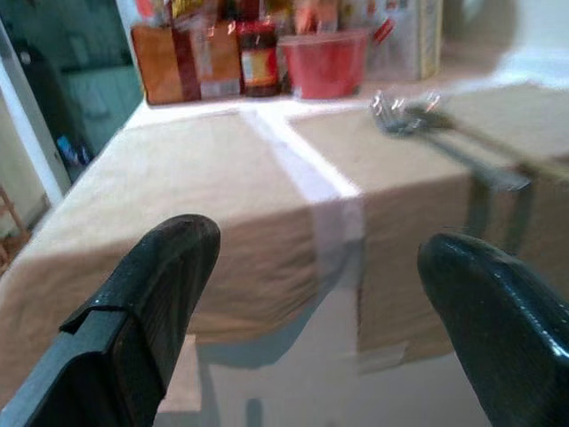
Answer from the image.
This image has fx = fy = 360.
Question: How far is the spot at (x=497, y=207) from me, looking through this camera?
Answer: 27.5 cm

Question: Is the spot at (x=244, y=129) nearer than 20 cm to the camera or not? Write 1 for yes and 0 for no.
Answer: 0

Question: The spot at (x=370, y=320) and the spot at (x=353, y=17): which of them is farther from the lens?
Answer: The spot at (x=353, y=17)

Question: Which is closer to the camera if you compare the spot at (x=168, y=92) and the spot at (x=302, y=164)?
Answer: The spot at (x=302, y=164)

Question: Find the real distance, not the image one, between the spot at (x=168, y=92) and the spot at (x=370, y=320).
Answer: 49.3 cm

Question: Tell me the distance between the camera and the spot at (x=15, y=314).
Answer: 22.3 cm

